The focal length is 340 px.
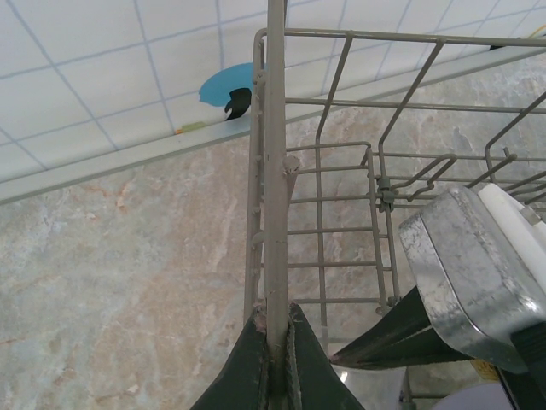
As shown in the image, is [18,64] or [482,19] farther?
[482,19]

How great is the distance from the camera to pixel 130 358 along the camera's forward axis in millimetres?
285

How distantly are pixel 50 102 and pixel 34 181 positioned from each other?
10.4cm

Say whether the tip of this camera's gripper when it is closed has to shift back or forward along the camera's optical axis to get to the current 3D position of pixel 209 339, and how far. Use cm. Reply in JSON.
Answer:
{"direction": "forward", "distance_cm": 19.8}

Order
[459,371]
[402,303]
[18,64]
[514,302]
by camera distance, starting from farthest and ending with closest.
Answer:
[459,371], [18,64], [402,303], [514,302]

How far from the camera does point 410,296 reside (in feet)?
0.499

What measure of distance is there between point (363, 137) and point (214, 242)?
0.203m

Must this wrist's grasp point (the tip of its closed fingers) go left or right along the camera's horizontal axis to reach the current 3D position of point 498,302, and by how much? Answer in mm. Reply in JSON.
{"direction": "right", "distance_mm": 51}

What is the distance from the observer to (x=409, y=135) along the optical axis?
1.262ft

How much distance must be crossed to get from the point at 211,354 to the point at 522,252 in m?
0.266

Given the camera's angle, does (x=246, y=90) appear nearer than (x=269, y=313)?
No

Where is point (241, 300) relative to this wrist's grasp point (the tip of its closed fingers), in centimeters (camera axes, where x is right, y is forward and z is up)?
(-3.0, 21.2, -5.3)

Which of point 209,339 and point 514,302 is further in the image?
point 209,339

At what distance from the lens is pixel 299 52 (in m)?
0.355

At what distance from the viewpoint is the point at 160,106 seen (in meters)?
0.355

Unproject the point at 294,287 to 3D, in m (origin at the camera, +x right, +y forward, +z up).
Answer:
(0.021, 0.312, -0.075)

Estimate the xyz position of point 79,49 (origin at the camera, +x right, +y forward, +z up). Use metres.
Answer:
(-0.157, 0.269, 0.128)

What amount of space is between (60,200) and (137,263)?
0.361 feet

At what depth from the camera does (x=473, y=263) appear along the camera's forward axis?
0.082 metres

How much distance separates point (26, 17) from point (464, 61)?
0.484m

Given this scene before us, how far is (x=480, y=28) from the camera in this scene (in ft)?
1.394

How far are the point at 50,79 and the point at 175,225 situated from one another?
0.166 meters

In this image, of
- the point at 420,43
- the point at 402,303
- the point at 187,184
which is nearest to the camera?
the point at 402,303

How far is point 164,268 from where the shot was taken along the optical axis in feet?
1.037

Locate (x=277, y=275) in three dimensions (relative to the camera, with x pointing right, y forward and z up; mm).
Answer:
(1, 81, -17)

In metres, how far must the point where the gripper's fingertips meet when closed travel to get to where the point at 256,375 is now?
0.035

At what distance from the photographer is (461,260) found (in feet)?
0.280
